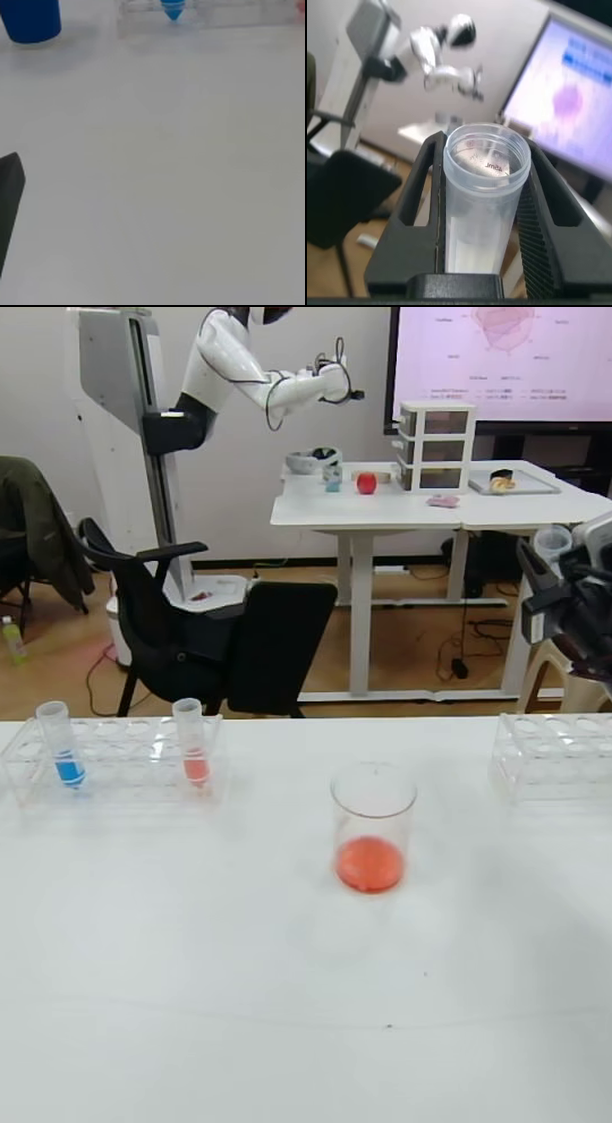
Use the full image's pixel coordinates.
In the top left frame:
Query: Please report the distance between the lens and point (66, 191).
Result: 33.4 cm
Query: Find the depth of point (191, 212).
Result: 30.8 cm
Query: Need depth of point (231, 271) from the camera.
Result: 26.8 cm
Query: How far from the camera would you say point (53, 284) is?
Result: 27.1 cm
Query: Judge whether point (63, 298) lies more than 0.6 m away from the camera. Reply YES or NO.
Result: NO
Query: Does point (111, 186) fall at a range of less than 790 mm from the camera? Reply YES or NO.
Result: YES
